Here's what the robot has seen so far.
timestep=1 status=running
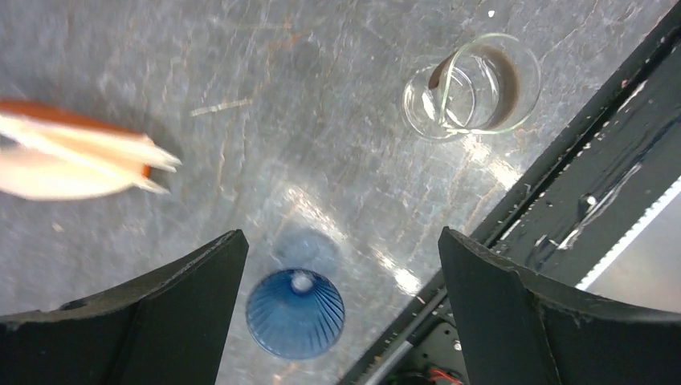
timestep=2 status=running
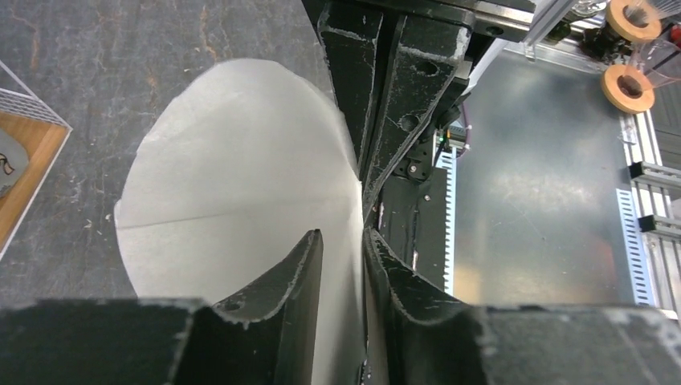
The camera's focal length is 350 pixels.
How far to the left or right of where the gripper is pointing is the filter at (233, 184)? left by 59 millimeters
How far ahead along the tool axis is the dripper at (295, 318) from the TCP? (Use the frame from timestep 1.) 41 millimeters
